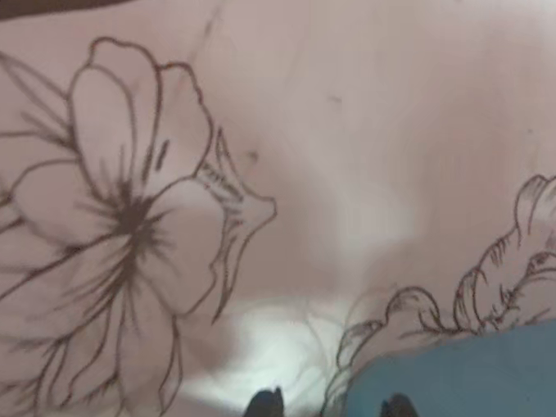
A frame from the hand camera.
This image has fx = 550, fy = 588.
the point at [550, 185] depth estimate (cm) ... 13.5
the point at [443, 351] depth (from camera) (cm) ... 13.0
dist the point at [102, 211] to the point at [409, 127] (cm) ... 6.2
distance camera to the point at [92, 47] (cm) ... 8.8
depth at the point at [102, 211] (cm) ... 9.5
